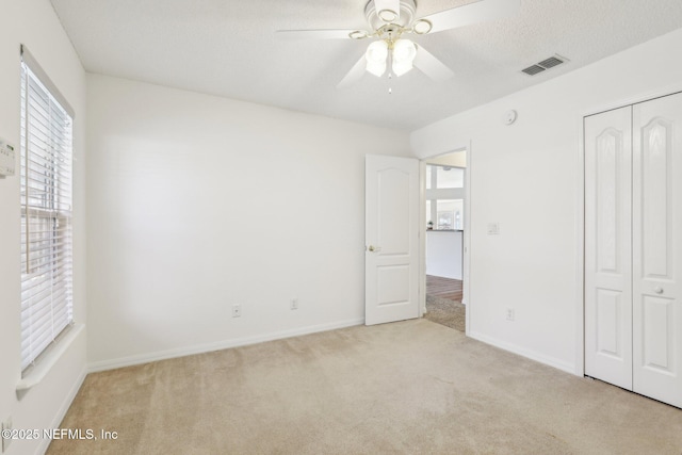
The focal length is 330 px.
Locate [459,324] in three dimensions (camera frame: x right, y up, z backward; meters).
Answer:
(1.46, -1.20, -4.03)

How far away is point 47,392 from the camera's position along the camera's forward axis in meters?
1.81

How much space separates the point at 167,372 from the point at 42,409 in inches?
40.7

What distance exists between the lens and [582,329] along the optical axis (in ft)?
8.72

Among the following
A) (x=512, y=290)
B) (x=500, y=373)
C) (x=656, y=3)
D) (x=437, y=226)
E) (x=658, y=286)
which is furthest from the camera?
(x=437, y=226)

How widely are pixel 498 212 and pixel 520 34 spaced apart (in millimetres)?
1661

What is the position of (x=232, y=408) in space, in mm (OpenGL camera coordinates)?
(-724, -1213, -2188)

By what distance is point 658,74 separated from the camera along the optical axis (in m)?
2.24

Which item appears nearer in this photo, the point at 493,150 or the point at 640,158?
the point at 640,158

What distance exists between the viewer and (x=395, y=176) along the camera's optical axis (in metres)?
4.18

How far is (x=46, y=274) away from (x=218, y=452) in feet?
4.71

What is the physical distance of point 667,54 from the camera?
2193mm

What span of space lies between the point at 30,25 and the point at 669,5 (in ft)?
11.4

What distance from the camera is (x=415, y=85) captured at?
301 centimetres

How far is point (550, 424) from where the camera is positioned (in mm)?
1998

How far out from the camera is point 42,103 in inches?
73.3

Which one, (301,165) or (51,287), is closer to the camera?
(51,287)

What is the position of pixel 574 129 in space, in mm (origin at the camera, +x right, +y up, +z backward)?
(1931, 810, -2697)

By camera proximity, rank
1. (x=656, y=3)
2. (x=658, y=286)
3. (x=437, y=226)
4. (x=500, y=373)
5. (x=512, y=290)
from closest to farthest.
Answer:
(x=656, y=3), (x=658, y=286), (x=500, y=373), (x=512, y=290), (x=437, y=226)

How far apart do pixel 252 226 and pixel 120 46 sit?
1.79 meters

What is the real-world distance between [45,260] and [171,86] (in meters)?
1.84

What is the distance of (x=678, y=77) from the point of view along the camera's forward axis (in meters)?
2.15

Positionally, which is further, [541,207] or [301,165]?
[301,165]
